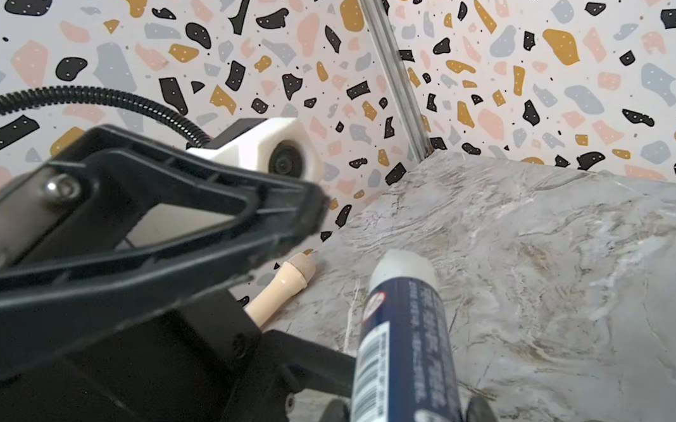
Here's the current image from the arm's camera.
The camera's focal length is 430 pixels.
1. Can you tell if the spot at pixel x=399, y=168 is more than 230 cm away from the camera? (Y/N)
N
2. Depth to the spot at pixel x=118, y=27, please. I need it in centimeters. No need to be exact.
66 cm
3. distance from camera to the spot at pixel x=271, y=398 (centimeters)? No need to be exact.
16 cm
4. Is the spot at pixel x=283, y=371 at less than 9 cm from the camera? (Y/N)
N
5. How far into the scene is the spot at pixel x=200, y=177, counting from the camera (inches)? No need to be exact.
4 in
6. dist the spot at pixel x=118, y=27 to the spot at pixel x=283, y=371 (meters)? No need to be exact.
0.65 m
